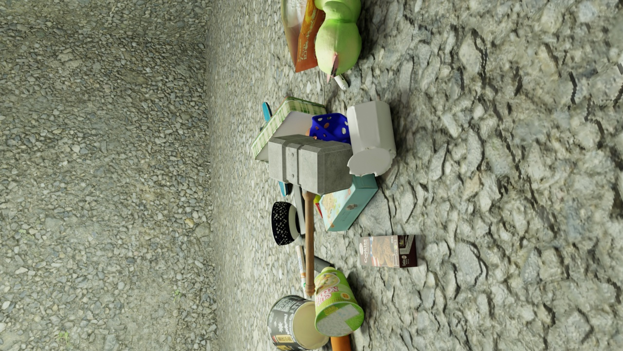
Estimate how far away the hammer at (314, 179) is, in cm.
86.5
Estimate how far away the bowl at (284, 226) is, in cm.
121.5
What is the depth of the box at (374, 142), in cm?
74.6
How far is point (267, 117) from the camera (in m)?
1.313
